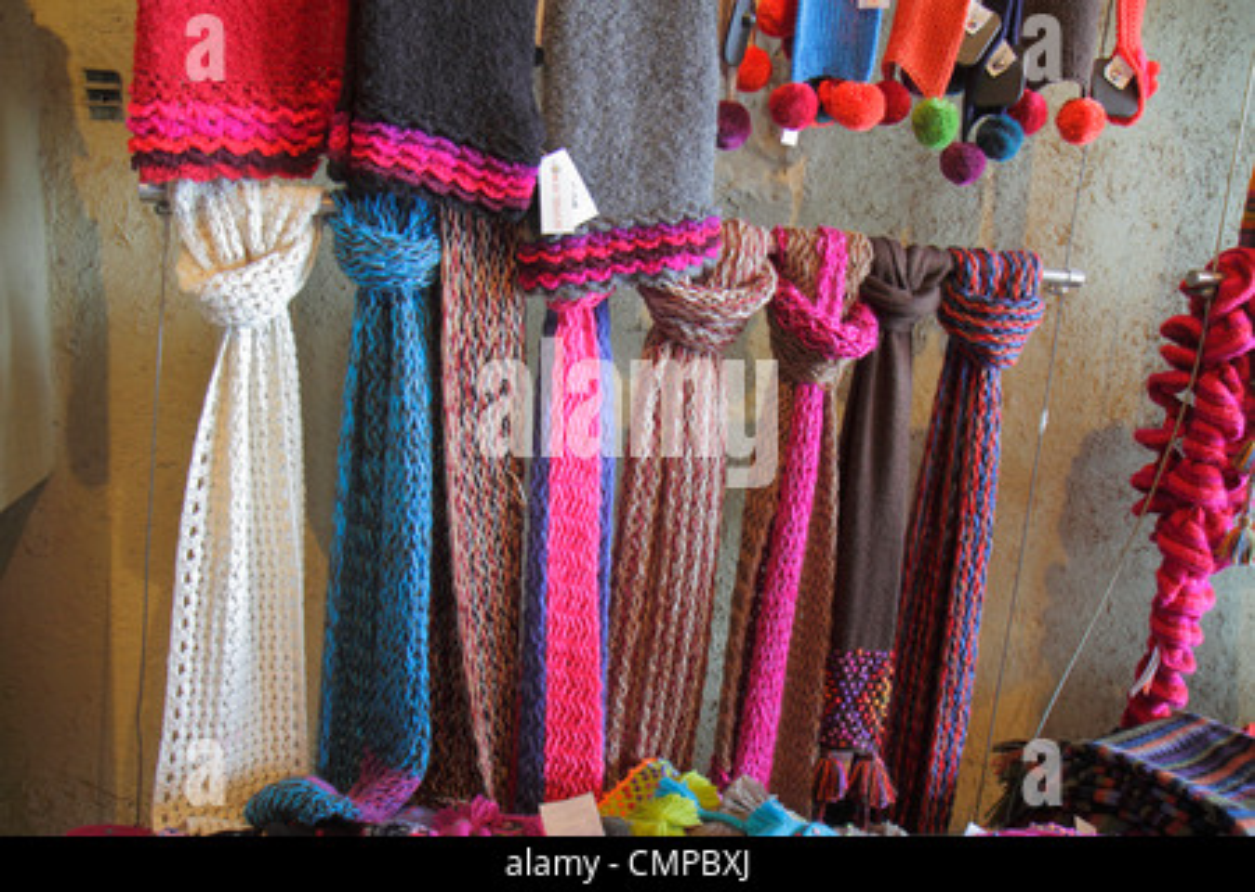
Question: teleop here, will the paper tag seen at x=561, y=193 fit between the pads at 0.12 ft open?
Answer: no

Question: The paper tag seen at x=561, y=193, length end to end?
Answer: 0.3 ft

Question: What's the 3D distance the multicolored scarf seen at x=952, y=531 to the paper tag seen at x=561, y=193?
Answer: 2.2 ft

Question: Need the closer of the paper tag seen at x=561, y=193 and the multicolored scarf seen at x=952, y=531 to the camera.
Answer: the paper tag

